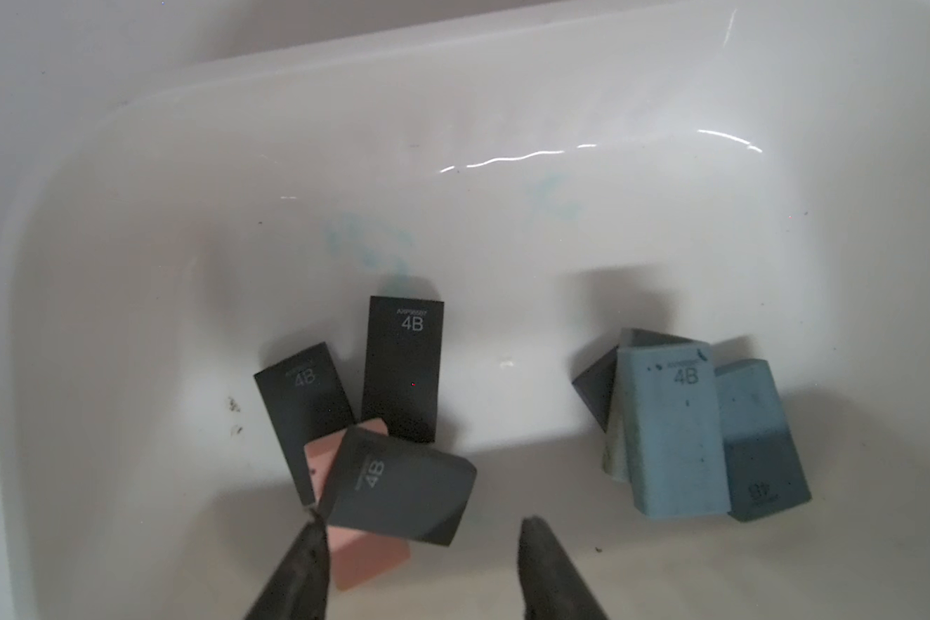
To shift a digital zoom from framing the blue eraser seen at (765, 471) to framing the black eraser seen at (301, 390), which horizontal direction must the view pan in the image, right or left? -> Left.
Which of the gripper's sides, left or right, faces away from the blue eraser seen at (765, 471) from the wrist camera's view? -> Left.
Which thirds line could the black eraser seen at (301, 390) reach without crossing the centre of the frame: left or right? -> Left.
